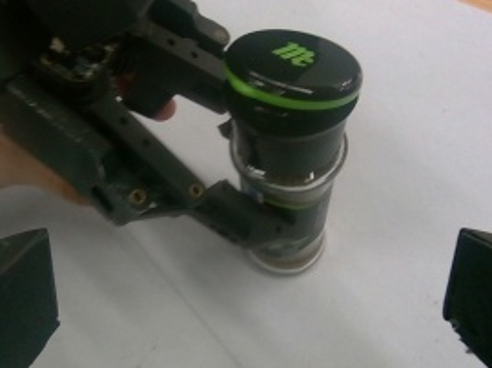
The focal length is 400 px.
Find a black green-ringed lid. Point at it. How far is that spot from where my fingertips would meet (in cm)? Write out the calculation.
Where the fingertips would meet: pixel (243, 241), depth ≈ 11.2 cm
Black green-ringed lid: pixel (292, 70), depth ≈ 11.0 cm
Forward = object depth − fingertip depth = 11.0 − 11.2 = -0.2 cm
Right of the fingertips ≈ 1.3 cm
Down from the fingertips ≈ -4.8 cm
Total distance = √(forward² + right² + down²) = √((-0.2)² + 1.3² + (-4.8)²) = 5.0 cm
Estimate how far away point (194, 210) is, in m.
0.140
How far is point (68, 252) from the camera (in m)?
0.221
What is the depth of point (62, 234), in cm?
22.8
